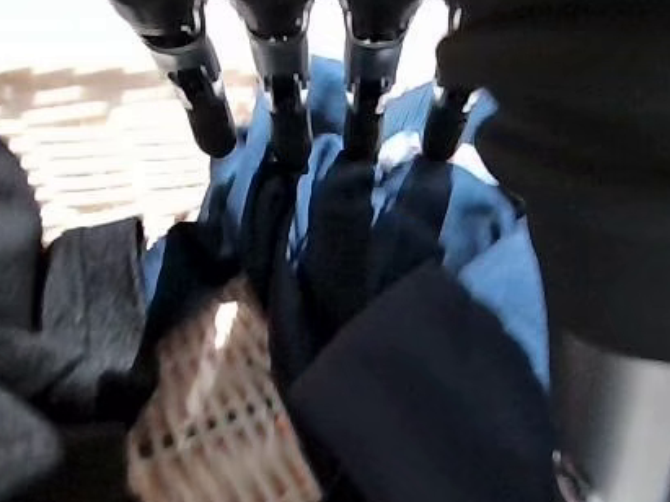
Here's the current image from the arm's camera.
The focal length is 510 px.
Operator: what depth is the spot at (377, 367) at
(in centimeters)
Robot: 11.9 cm.
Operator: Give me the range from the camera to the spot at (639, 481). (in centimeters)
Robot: 7.9 cm.
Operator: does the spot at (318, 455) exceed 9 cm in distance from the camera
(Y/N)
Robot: Y.
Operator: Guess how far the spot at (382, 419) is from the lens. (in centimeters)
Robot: 11.4 cm.
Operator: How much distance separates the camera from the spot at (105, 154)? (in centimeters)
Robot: 18.2 cm.
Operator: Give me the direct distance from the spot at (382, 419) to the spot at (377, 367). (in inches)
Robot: 0.5 in.
